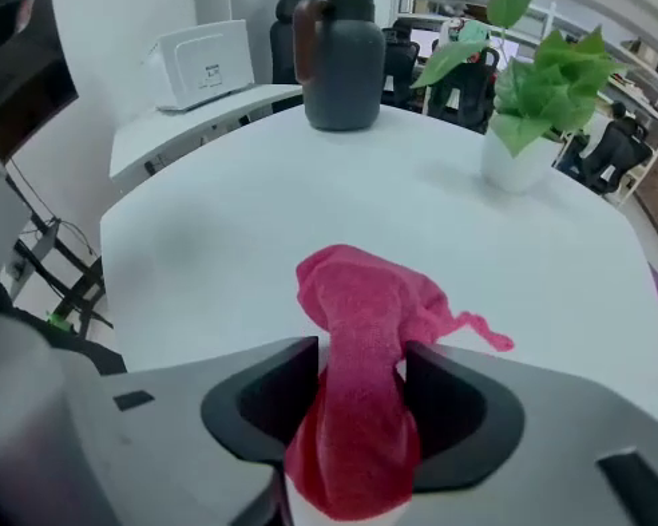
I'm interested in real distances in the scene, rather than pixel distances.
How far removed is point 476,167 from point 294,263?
0.923 feet

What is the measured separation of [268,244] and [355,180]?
12.0cm

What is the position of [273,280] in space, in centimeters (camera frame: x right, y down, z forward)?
(-4.2, 1.3, 15.2)

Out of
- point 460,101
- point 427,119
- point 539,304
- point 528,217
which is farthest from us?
point 460,101

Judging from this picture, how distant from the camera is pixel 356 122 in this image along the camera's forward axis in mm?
276

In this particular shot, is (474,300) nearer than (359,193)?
Yes

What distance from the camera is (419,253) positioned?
0.506ft

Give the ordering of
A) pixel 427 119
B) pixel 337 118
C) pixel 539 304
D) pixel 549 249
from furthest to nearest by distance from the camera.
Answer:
pixel 427 119, pixel 337 118, pixel 549 249, pixel 539 304

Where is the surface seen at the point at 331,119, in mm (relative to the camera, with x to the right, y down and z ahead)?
(-4, -221, 270)

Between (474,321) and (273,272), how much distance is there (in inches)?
5.98

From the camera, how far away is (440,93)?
1.106m

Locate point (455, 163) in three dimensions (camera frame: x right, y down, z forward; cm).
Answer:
(17.6, -13.9, 22.7)

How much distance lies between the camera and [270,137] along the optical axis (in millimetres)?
296

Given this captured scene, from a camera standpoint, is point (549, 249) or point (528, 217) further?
point (528, 217)

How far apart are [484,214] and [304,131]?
299mm

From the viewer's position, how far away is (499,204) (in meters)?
0.179

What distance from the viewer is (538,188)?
0.635ft

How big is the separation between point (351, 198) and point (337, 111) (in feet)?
0.570

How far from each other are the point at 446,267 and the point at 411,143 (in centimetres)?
22.5

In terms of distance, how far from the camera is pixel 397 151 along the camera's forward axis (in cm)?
24.7

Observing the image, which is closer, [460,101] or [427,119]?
[427,119]

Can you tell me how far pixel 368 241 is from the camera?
16.5 centimetres

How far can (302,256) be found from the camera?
162mm
